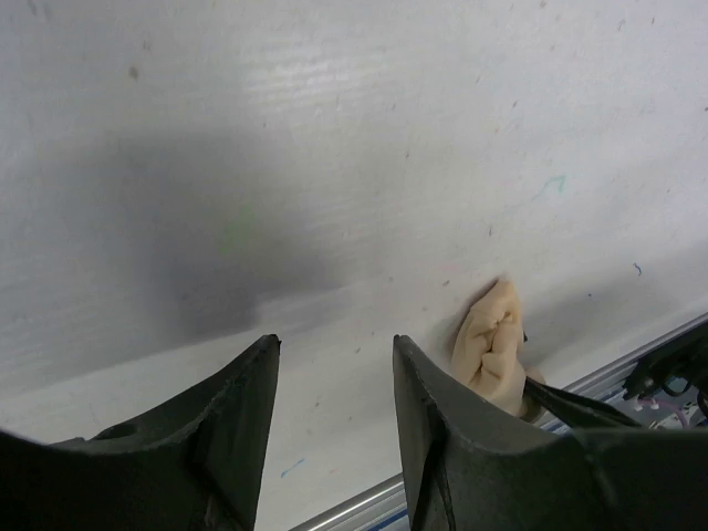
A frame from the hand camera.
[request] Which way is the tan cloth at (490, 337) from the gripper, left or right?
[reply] The tan cloth at (490, 337)? right.
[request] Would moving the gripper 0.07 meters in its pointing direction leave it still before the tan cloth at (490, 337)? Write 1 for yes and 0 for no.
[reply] 0
